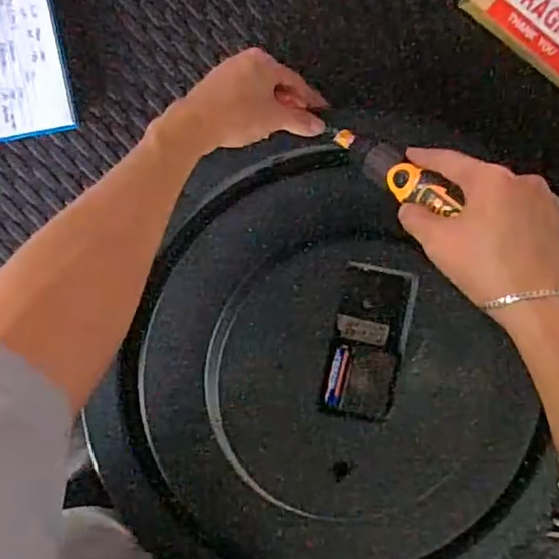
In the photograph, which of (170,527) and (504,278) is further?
(170,527)

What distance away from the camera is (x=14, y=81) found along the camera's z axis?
1.502 ft

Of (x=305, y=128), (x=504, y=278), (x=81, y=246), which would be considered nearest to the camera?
(x=81, y=246)

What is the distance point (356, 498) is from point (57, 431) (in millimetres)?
344

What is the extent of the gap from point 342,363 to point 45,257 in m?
0.286

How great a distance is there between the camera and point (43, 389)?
0.872 feet

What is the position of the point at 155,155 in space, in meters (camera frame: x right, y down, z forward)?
(-0.077, -0.077, 0.361)

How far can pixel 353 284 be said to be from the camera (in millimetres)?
519

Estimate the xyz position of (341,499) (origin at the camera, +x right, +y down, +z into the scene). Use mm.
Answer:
(53, 189, 536)

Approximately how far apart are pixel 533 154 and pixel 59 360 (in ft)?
1.426

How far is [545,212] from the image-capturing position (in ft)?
1.168

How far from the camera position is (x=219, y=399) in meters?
0.505

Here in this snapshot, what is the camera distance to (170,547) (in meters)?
0.519

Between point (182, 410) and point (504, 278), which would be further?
point (182, 410)

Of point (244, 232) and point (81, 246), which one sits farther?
point (244, 232)

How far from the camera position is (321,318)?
0.521 metres

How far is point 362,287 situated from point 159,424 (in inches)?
8.20

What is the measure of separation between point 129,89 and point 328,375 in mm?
298

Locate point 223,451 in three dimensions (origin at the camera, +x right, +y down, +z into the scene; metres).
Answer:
(-0.048, 0.144, 0.512)

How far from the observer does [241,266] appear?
50.5 centimetres

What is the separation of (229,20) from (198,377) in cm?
30.9

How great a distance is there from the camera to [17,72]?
45.7 cm

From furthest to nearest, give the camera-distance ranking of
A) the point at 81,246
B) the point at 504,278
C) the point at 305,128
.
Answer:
the point at 305,128 > the point at 504,278 > the point at 81,246
